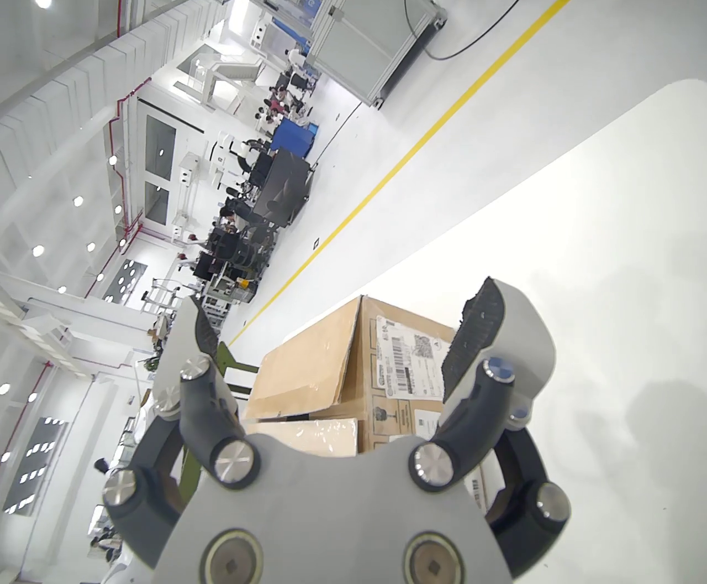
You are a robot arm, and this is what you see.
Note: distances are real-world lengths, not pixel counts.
what is distance between pixel column 87, row 38 and pixel column 486, row 78
Answer: approx. 5059mm
What distance separates pixel column 87, row 38 from the camera?
Answer: approx. 3078mm
Give me the depth of pixel column 397, row 128.
Answer: approx. 2188mm
Assess if pixel column 216, row 434 is at a larger distance from the camera than pixel column 411, row 369. True or false?
Answer: false
Depth of pixel column 486, row 78 from the viewer?
Answer: approx. 1414mm
What's the 3D distance pixel column 397, row 128 to pixel column 216, row 434?
Answer: approx. 2554mm
Checking: how far is pixel column 428, row 256 from my camera right now?
Answer: approx. 460mm
Let me know the depth of pixel column 602, row 193.
Answer: approx. 254mm
